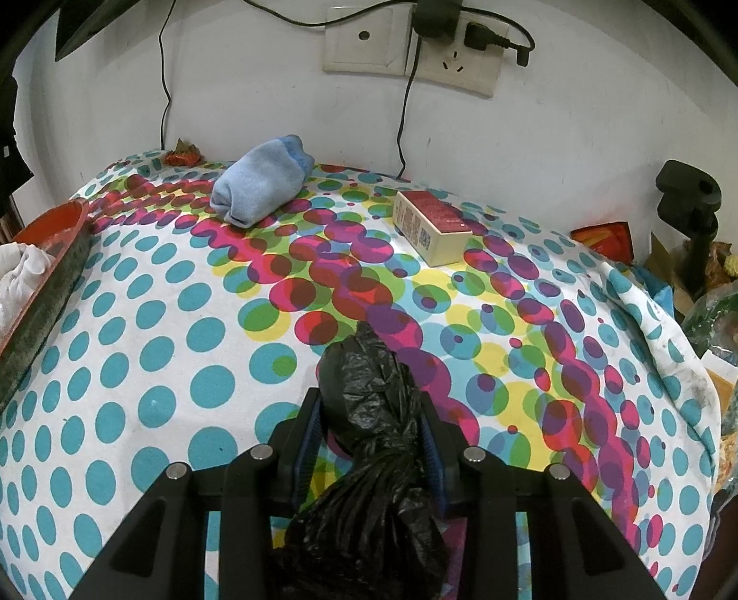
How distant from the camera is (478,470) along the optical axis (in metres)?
0.065

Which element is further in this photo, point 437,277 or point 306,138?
point 306,138

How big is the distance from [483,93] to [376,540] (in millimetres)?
311

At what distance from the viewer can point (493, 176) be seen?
261 millimetres

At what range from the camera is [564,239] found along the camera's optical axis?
0.258m

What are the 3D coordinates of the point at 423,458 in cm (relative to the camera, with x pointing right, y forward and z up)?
(1.8, 8.3, -5.1)

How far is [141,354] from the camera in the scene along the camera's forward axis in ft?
0.419

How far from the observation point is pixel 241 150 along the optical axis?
31.9cm

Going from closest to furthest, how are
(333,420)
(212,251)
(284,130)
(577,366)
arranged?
(333,420) < (577,366) < (212,251) < (284,130)

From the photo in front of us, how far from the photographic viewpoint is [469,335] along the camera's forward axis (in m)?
0.159

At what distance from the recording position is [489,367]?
0.144 m

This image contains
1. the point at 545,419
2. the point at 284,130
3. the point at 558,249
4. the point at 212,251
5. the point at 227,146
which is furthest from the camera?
the point at 227,146

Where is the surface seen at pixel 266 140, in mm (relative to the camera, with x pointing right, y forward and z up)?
(-124, 303, 198)

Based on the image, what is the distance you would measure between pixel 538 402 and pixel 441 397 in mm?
57

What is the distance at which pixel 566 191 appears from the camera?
239mm

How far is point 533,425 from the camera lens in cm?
12.1

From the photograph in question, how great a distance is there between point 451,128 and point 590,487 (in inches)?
11.98

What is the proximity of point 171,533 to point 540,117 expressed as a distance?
0.348m

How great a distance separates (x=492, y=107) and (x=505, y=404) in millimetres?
254

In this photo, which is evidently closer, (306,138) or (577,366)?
(577,366)

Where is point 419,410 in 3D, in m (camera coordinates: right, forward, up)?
(0.018, 0.095, -0.038)

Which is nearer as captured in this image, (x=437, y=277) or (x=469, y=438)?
(x=469, y=438)

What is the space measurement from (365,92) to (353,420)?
290mm
